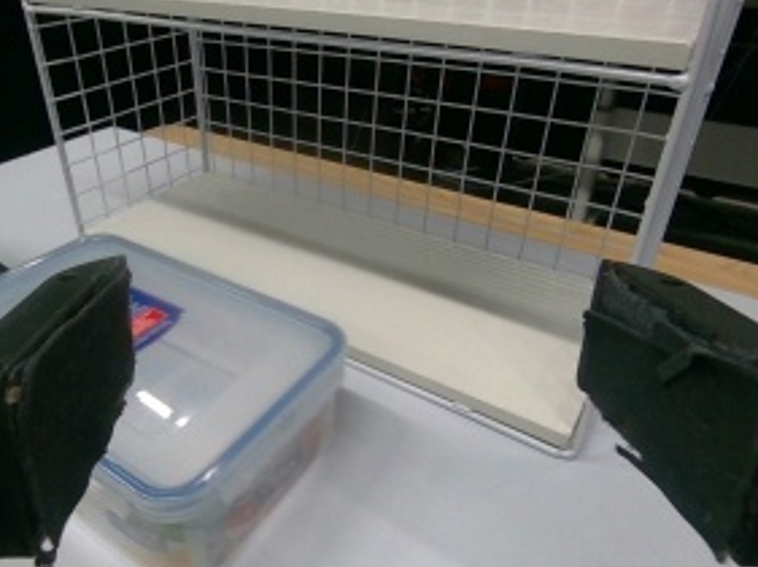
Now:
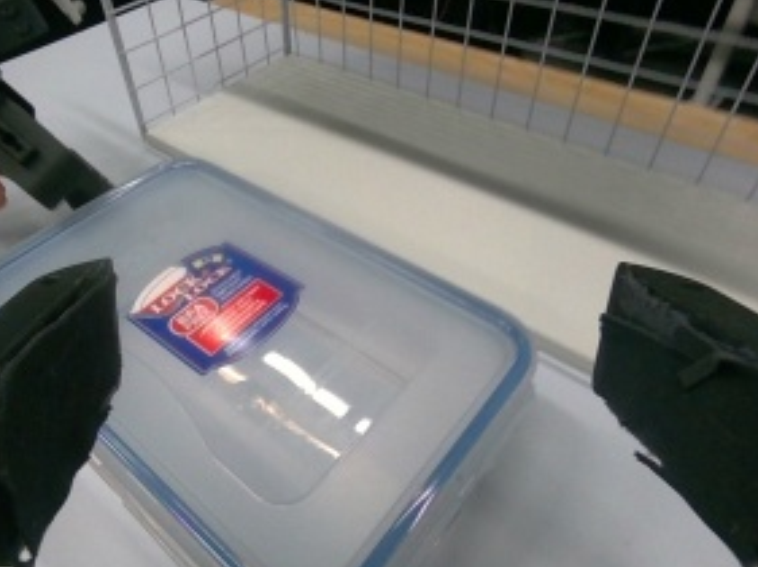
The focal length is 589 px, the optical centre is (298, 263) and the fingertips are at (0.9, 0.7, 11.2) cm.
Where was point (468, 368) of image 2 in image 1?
[292, 359]
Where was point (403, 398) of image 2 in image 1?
[233, 386]
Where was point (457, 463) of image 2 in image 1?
[271, 419]
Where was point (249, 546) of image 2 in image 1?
[134, 466]
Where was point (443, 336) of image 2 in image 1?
[276, 339]
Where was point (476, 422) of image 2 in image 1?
[289, 393]
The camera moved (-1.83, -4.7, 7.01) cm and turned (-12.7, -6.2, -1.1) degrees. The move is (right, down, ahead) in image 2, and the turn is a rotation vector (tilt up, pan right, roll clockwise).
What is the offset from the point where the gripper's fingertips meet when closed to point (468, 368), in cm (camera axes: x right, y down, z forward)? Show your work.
Match in image 1: (292, 359)
Lens distortion: small
Without the rotation = (292, 359) rotated by (12.7, 6.2, 1.1) degrees = (355, 228)
Shift in y = 228 − 368 = -140 px
Pixels from centre = 228 − 263 = -35 px
Depth = (focal length × move down − pixels from centre × move ahead) ÷ shift = (589 × (-4.7) − (-35) × 7.01) ÷ (-140) = (-2768.3 − (-245.35)) ÷ (-140) = -2522.95 ÷ (-140) = 18.0 cm
Right of the camera = (x − centre x) × depth ÷ focal length = (468 − 298) × 18.0 ÷ 589 = 5.2 cm
Down from the camera = (y − centre y) × depth ÷ focal length = (368 − 263) × 18.0 ÷ 589 = 3.2 cm
From the fingertips = (right, down, depth) − fingertips = (5.2, 3.2, 18.0) − (0.9, 0.7, 11.2) = (4.3, 2.5, 6.8) cm
Is that point where the fingertips would close? no
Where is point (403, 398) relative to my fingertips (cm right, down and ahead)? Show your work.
Match in image 1: (233, 386)
Lens distortion: small
Without the rotation = (233, 386) rotated by (12.7, 6.2, 1.1) degrees = (297, 253)
Shift in y = 253 − 398 = -145 px
Pixels from centre = 253 − 263 = -10 px
Depth = (focal length × move down − pixels from centre × move ahead) ÷ shift = (589 × (-4.7) − (-10) × 7.01) ÷ (-145) = (-2768.3 − (-70.1)) ÷ (-145) = -2698.2 ÷ (-145) = 18.6 cm
Right of the camera = (x − centre x) × depth ÷ focal length = (403 − 298) × 18.6 ÷ 589 = 3.3 cm
Down from the camera = (y − centre y) × depth ÷ focal length = (398 − 263) × 18.6 ÷ 589 = 4.3 cm
From the fingertips = (right, down, depth) − fingertips = (3.3, 4.3, 18.6) − (0.9, 0.7, 11.2) = (2.4, 3.6, 7.4) cm
Is that point where the fingertips would close? no
